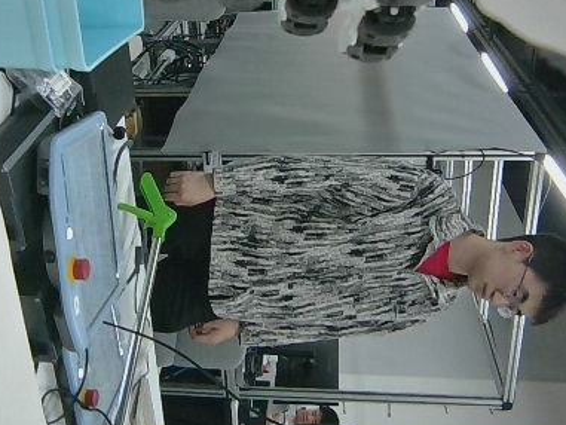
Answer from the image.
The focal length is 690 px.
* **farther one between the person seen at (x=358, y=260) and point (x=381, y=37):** The person seen at (x=358, y=260).
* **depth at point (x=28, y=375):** 0.8 metres.
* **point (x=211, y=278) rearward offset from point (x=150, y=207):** 0.4 metres.
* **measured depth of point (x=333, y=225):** 1.8 metres.
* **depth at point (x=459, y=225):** 1.8 metres.
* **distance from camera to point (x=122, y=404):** 1.3 metres.
